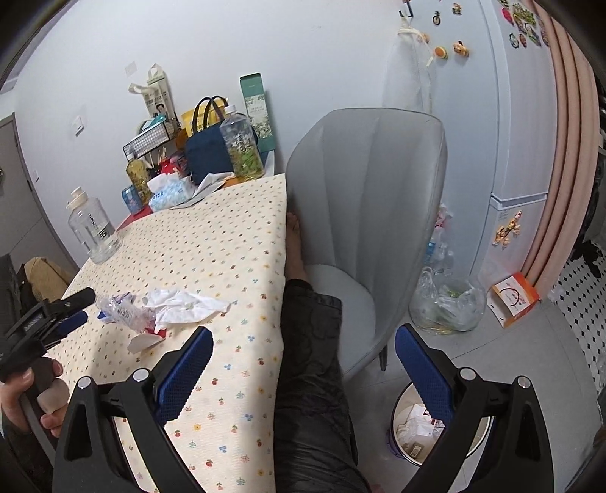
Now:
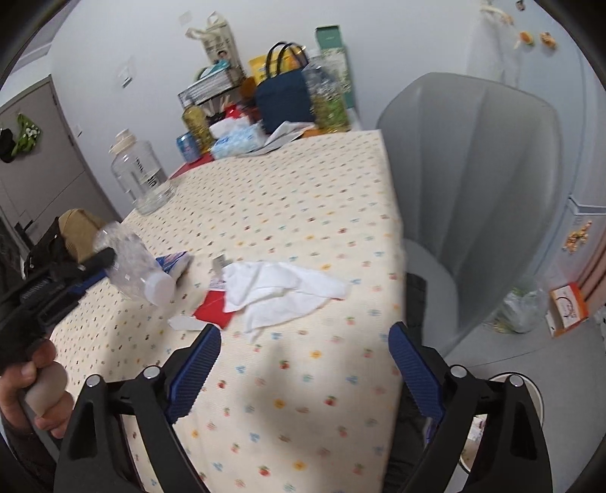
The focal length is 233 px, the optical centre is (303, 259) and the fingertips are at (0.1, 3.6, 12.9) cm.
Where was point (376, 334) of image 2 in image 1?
[245, 336]
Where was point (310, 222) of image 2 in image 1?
[213, 263]
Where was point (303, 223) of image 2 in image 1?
[208, 264]
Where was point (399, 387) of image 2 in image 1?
[270, 373]
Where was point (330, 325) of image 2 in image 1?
[215, 333]
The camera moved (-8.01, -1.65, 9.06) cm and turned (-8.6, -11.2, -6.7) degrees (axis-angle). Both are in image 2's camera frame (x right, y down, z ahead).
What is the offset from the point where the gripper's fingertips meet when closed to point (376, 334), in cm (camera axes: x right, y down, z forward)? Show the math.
In image 1: (245, 336)
Lens distortion: too large to triangulate
Depth by eye ≈ 17.0 cm
Right of the camera ≈ 5.8 cm
Down from the camera ≈ 5.8 cm
Offset = (right, down, depth) − fingertips = (5.8, 5.8, 17.0) − (0.1, 3.6, 12.9) = (5.7, 2.2, 4.1) cm
Would closing now pinch that exact spot? no
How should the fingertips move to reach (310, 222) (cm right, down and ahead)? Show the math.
In image 1: (213, 263)
Lens distortion: too large to triangulate
Depth by eye ≈ 28.4 cm
Right of the camera = (x − centre x) × depth / focal length = (310 − 303) × 28.4 / 233 = 0.9 cm
Down from the camera = (y − centre y) × depth / focal length = (222 − 259) × 28.4 / 233 = -4.5 cm
Offset = (right, down, depth) − fingertips = (0.9, -4.5, 28.4) − (0.1, 3.6, 12.9) = (0.8, -8.1, 15.5) cm
Would closing now pinch that exact spot? no
